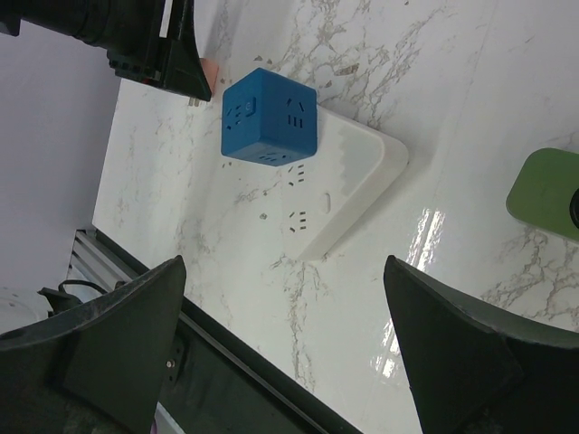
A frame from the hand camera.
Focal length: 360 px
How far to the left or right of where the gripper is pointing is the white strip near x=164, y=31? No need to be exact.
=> 13cm left, more or less.
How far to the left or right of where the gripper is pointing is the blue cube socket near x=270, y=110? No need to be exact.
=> 1cm left, more or less.
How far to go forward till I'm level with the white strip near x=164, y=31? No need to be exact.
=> Something like 32cm.
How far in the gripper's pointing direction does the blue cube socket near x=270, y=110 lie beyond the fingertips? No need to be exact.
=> Estimated 15cm.
